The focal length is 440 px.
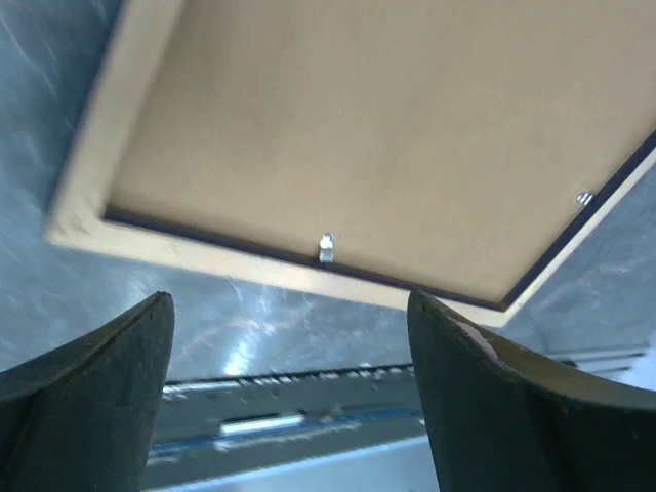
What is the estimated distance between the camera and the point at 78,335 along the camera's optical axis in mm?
209

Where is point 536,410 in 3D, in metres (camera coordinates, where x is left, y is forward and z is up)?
(-0.033, 0.072, -0.026)

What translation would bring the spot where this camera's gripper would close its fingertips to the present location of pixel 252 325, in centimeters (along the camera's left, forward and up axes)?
(3.2, 11.4, -2.8)

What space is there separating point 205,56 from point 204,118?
2.4 cm

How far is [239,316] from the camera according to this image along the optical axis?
253 mm

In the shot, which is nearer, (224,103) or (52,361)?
(52,361)

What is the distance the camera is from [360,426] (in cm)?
40.8

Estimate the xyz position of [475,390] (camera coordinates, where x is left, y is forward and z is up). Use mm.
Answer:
(-31, 96, -30)

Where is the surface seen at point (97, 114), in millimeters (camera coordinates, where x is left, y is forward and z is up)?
(82, 152, 47)

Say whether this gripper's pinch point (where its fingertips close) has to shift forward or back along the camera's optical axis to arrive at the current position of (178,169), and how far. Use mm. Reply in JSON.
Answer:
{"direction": "forward", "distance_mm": 34}

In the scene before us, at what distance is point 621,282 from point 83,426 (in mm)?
531

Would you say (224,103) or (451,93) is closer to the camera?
(224,103)

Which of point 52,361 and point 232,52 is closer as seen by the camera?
point 52,361

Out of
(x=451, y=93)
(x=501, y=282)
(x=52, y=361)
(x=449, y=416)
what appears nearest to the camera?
(x=52, y=361)

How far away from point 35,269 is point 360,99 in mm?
160

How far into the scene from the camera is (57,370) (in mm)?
80

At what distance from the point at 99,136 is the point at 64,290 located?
7.9 centimetres

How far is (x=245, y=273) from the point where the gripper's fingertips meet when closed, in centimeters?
7.9

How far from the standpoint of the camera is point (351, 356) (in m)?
0.33

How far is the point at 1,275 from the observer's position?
17.4 centimetres

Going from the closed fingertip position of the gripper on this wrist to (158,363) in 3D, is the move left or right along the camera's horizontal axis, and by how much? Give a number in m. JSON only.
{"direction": "left", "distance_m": 0.037}

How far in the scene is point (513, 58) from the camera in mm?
229

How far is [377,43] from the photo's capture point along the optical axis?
188 mm

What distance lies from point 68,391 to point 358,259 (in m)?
0.20

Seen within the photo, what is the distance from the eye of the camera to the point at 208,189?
195 mm

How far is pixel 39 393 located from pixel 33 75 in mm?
119

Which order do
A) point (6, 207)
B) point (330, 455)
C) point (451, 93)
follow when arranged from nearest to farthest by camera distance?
point (6, 207)
point (451, 93)
point (330, 455)
